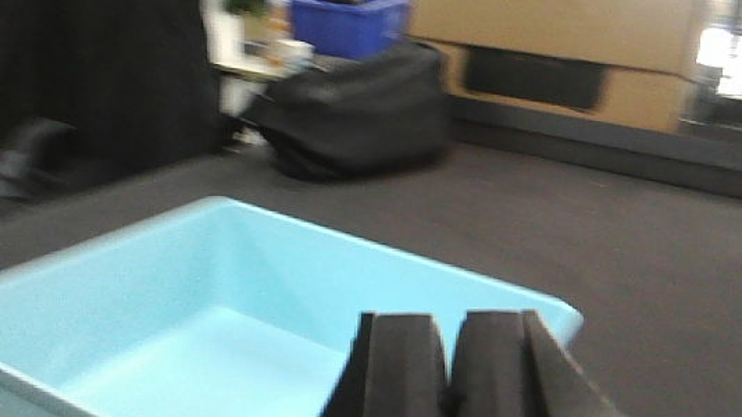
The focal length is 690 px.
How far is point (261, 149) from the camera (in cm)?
102.1
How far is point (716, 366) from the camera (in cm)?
56.2
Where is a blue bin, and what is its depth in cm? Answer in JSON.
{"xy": [174, 348], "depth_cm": 51.0}
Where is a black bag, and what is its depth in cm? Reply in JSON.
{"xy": [368, 117], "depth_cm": 87.7}
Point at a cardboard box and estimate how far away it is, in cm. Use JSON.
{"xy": [637, 27], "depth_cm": 125.8}
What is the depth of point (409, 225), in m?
0.803
